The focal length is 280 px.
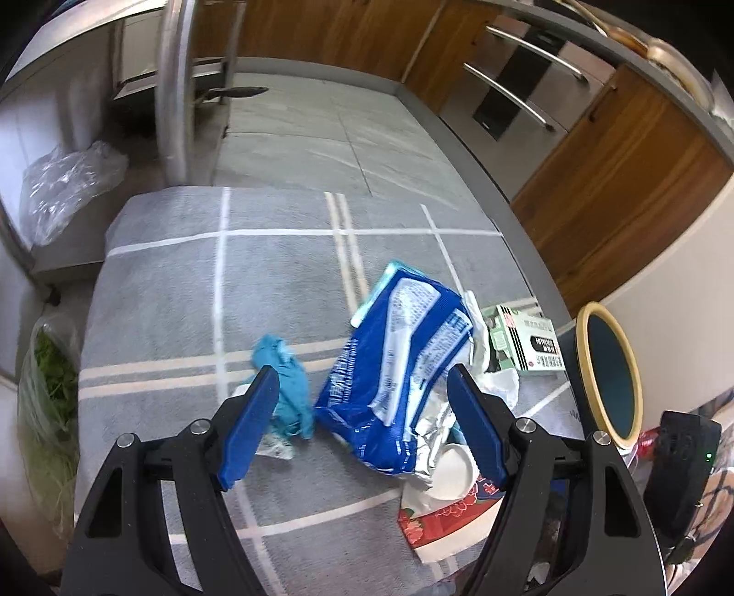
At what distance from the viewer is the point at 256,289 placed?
0.221 metres

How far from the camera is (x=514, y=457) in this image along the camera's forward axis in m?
0.060

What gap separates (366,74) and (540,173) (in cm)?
111.5

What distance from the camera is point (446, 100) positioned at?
96.7cm

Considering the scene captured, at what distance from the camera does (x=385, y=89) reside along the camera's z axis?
1.269m

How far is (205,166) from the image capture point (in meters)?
0.431

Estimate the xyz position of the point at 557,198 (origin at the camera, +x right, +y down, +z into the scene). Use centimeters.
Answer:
(53.7, -28.6, 61.3)

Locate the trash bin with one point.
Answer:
(608, 373)

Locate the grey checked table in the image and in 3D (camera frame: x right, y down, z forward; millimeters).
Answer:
(183, 283), at (-148, -14, 198)

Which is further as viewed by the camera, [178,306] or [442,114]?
[442,114]

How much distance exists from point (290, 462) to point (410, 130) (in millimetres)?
1274

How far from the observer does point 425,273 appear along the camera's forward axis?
29.8cm

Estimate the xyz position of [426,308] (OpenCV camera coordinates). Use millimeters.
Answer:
(49, 6, 217)

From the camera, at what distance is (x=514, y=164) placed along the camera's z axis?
2.406 feet

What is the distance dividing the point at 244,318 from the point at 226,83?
2.314 feet

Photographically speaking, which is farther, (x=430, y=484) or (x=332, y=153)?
(x=332, y=153)

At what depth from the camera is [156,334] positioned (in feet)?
0.559

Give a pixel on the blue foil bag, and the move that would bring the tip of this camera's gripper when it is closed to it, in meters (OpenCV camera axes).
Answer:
(398, 366), offset (0.024, 0.010, 0.058)

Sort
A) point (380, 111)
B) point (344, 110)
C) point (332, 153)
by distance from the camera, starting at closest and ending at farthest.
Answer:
point (332, 153), point (344, 110), point (380, 111)

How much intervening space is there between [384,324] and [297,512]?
150 mm
